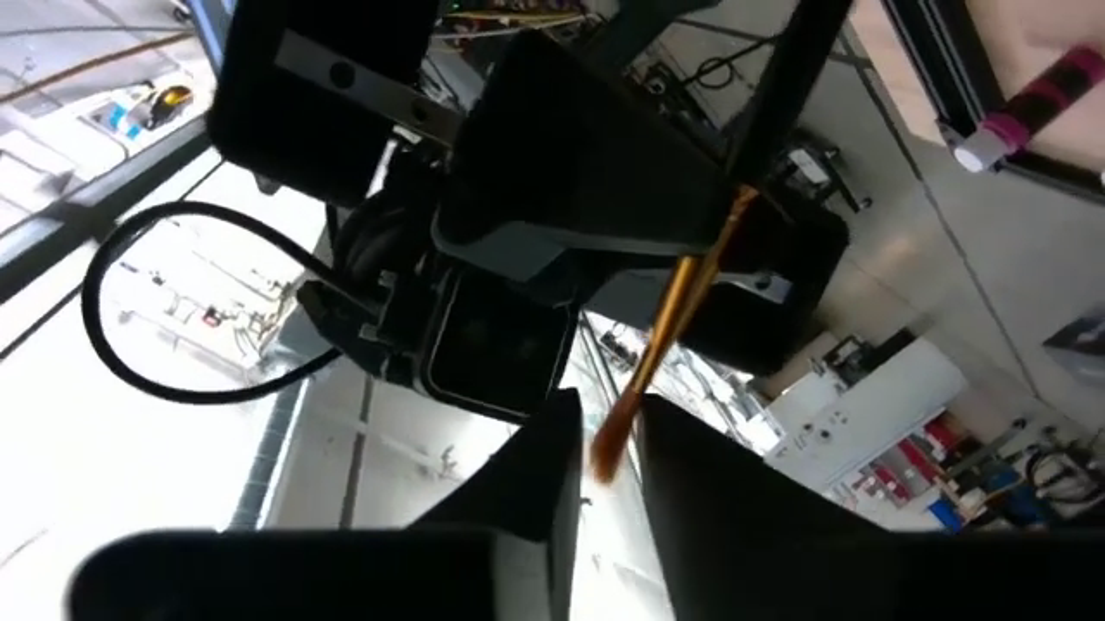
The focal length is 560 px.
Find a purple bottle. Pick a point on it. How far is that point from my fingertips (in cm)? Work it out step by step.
Where the fingertips would meet: pixel (609, 413), depth ≈ 11.0 cm
Purple bottle: pixel (1073, 76), depth ≈ 40.9 cm
Forward = object depth − fingertip depth = 40.9 − 11.0 = 29.9 cm
Right of the fingertips ≈ 37.0 cm
Down from the fingertips ≈ -19.5 cm
Total distance = √(forward² + right² + down²) = √(29.9² + 37.0² + (-19.5)²) = 51.4 cm
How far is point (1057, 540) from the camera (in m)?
0.035
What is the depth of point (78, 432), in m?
1.467
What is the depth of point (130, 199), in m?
1.102
